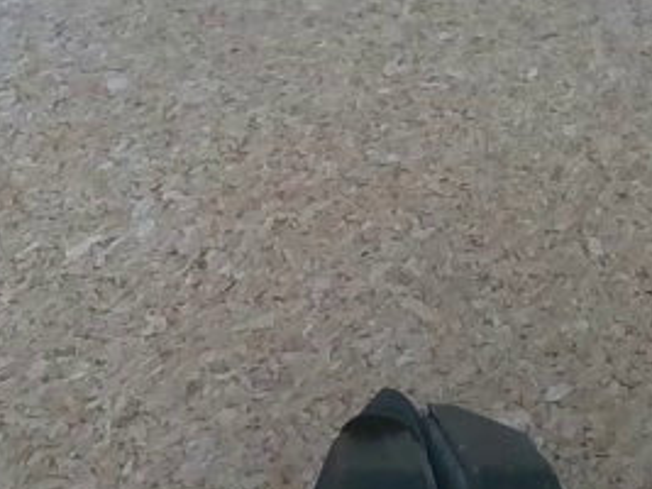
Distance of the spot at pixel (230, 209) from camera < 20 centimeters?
Yes
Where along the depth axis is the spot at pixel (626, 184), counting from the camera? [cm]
13.5
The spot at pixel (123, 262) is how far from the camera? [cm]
12.9
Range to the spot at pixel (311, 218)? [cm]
13.3
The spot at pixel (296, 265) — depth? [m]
0.128
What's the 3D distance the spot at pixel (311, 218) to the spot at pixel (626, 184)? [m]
0.044
